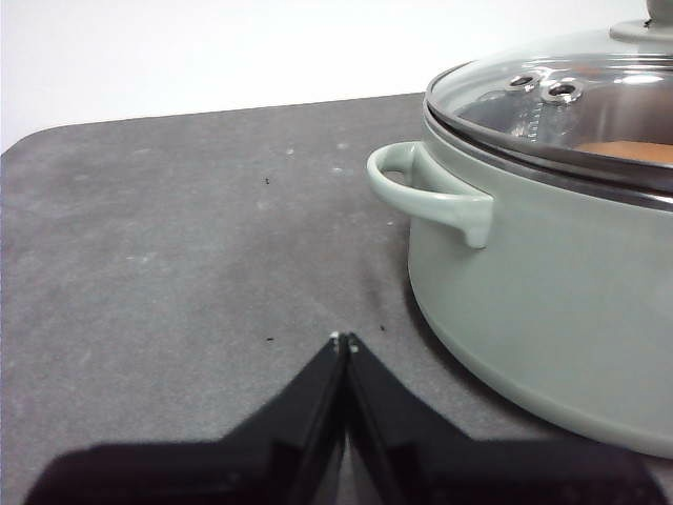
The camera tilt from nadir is 57°.
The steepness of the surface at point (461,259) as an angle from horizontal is 90°.
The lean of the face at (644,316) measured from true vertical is 2°.
